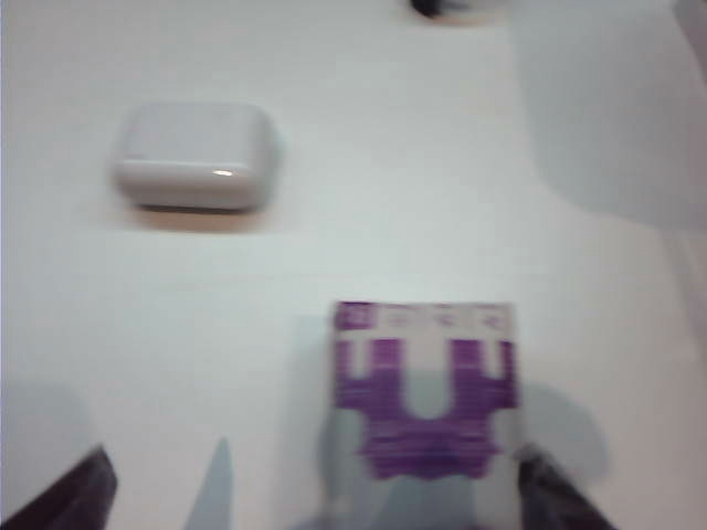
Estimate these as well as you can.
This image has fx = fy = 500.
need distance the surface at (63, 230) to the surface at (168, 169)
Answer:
1.9 inches.
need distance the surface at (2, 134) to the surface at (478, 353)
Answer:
8.6 inches.
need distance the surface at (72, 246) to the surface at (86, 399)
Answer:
2.4 inches.
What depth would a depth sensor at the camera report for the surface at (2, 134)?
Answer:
8.5 inches.
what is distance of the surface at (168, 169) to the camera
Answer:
7.5 inches.
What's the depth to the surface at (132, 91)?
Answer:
9.1 inches.
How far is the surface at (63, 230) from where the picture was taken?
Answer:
7.6 inches.
